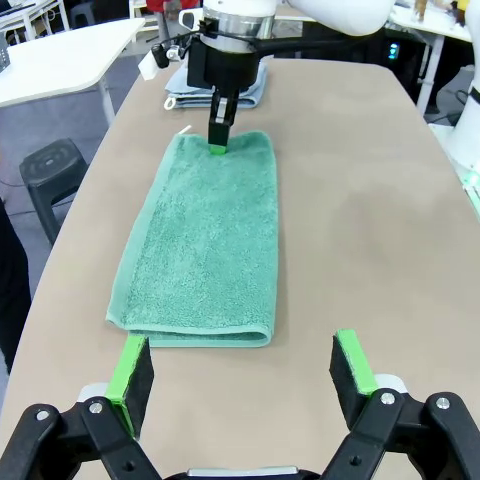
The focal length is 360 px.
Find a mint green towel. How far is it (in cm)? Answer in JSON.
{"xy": [207, 241], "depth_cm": 43.3}
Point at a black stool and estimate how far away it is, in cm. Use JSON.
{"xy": [57, 165], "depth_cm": 131.2}
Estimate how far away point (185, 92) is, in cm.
63.8
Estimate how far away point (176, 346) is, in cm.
35.5
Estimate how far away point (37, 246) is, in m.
1.61
